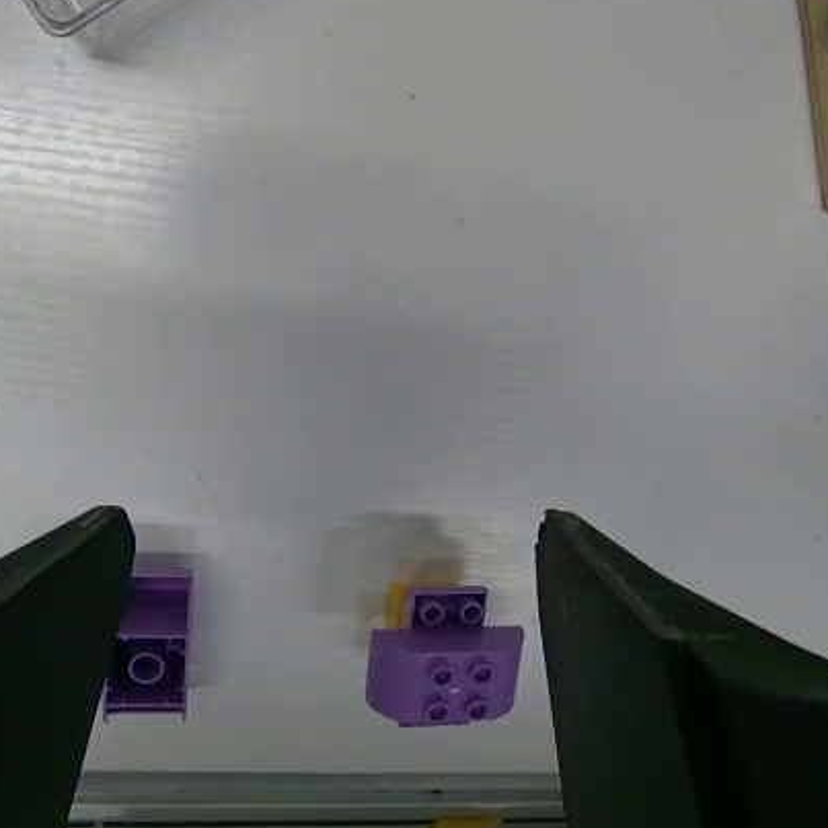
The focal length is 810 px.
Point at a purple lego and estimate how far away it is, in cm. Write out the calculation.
Pixel: (151, 658)
Edges: (146, 711), (151, 573)
Size in pixels = √((151 - 146)² + (711 - 573)²) = 138 px
Real size ≈ 5.2 cm
Distance = focal length · real size / size in pixels = 810 · 5.2 / 138 = 30.5 cm
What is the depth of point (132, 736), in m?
0.36
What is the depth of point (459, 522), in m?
0.35
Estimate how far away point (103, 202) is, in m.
0.29
